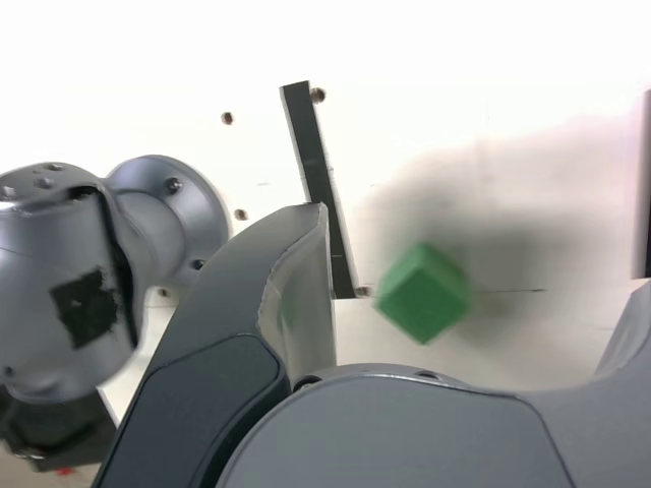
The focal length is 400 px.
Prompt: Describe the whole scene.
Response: The view looks down on a bright white surface with some small holes and dark strips on it. A blurry green cube sits near the middle, and grey gripper parts fill the bottom of the picture. On the left is a grey, rounded mechanical part with a bolted round flange.

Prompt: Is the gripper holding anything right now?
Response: No, the gripper looks open and doesn't appear to be holding anything.

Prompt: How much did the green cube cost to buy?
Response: I can't tell from the photo what the green cube cost.

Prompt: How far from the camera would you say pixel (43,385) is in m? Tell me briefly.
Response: It's roughly 0.199 metres from the lens.

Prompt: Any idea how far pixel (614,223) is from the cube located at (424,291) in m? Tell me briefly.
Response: That's roughly 0.114 metres.

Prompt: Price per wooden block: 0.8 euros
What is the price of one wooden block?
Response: 0.8 euros

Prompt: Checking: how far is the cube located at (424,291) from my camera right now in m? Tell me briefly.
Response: I'd say 0.227 metres.

